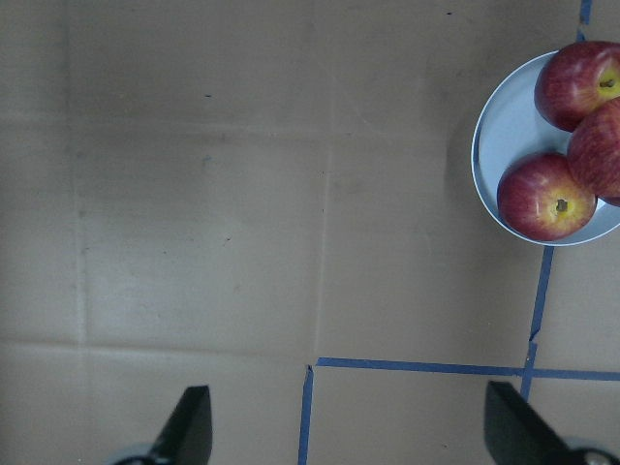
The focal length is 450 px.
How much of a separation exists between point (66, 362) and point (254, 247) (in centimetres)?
24.3

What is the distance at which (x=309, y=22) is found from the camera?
42.0cm

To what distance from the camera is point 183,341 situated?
480mm

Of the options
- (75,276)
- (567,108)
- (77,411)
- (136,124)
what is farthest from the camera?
(77,411)

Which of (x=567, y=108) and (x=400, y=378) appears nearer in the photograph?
(x=567, y=108)

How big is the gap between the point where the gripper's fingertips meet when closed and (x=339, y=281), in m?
0.31

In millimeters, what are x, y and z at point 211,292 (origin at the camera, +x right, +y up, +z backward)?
(-104, -61, -470)

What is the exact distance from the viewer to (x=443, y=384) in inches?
19.28

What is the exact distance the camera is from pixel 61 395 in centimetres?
49.2

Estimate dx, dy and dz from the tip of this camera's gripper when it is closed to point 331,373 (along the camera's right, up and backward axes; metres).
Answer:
(0.010, -0.093, -0.327)

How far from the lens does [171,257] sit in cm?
46.2

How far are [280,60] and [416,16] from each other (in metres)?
0.13

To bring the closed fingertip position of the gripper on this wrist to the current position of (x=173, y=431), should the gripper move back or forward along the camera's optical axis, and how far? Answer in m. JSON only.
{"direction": "back", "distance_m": 0.043}

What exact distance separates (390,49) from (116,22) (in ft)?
0.85

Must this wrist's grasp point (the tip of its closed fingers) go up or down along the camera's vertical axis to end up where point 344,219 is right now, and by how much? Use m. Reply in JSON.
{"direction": "up", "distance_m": 0.073}

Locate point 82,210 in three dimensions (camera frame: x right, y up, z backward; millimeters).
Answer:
(-230, 24, -453)

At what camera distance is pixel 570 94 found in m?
0.37

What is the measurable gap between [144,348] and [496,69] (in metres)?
0.46

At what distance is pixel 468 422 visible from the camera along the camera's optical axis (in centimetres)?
49.9

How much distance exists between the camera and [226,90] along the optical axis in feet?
1.42

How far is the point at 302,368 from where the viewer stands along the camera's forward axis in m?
0.49

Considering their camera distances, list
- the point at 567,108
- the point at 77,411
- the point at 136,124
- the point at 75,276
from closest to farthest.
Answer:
1. the point at 567,108
2. the point at 136,124
3. the point at 75,276
4. the point at 77,411

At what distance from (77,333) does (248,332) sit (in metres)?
0.18

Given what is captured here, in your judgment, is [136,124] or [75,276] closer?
[136,124]

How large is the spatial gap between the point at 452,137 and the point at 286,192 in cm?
17.2

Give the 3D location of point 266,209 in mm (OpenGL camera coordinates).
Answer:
(-45, 25, -454)
